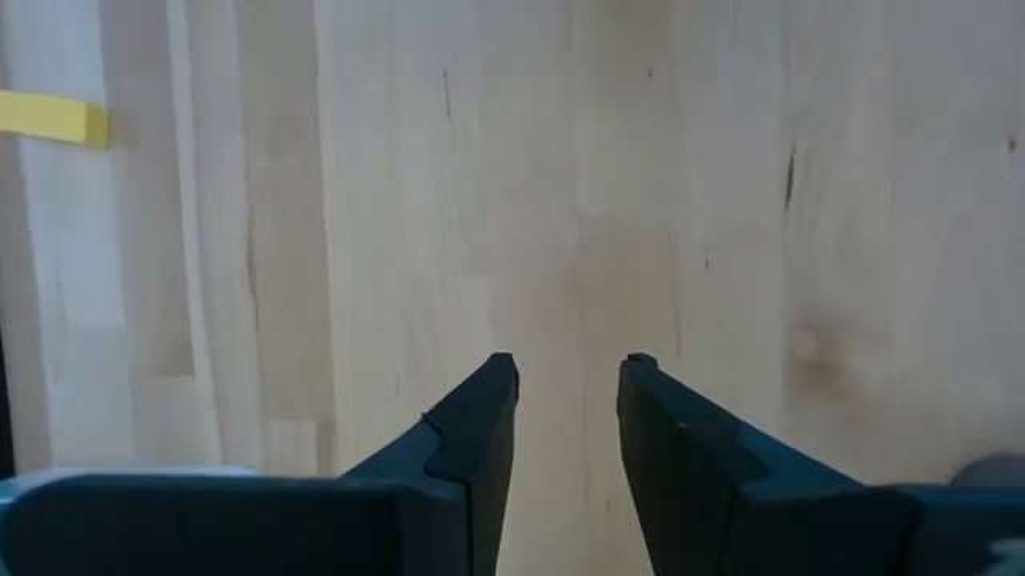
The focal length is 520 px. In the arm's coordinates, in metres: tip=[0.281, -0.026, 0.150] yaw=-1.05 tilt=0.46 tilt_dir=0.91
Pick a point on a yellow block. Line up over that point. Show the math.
Yellow block: at (37, 114)
Spot straight below the gripper: (597, 354)
Gap right in the image ~ -0.334 m
Gap up in the image ~ 0.145 m
Image right, in the arm's axes = (cos(yaw), sin(yaw)) = (cos(-1.05), sin(-1.05)) = (0.498, -0.867)
Image up, in the arm's axes = (-sin(yaw), cos(yaw)) = (0.867, 0.498)
Move = gap right * image right + gap up * image up = -0.334 * (0.498, -0.867) + 0.145 * (0.867, 0.498) = (-0.041, 0.362) m
Target = tip + move = (0.281, -0.026) + (-0.041, 0.362) = (0.240, 0.336) m
Length of the move = sqrt((-0.041)**2 + 0.362**2) = 0.364 m
Already lined up (within 0.02 m)? 0.364 >= 0.02, so no
